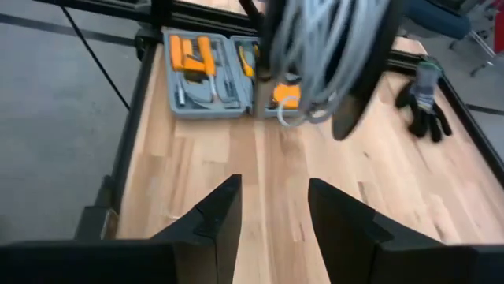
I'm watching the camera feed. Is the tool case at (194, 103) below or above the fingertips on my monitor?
above
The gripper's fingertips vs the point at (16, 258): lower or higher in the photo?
higher
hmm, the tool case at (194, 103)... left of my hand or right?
left
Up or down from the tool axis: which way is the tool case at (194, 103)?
down
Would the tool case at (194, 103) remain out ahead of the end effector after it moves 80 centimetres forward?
no
